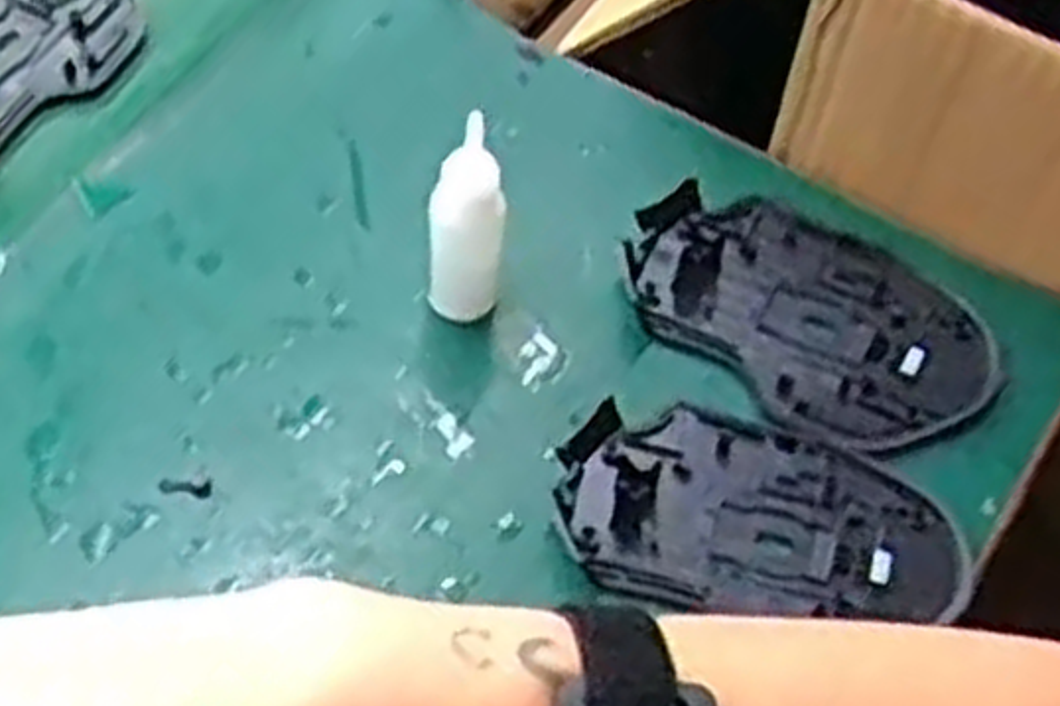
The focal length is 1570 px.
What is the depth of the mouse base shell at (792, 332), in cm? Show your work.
Opposite edges: (624, 243), (989, 406)
Real size ≈ 12.4 cm
Apparent size = √((989 - 624)² + (406 - 243)²) = 400 px
Distance = focal length × real size / apparent size = 1570 × 12.4 / 400 = 48.7 cm
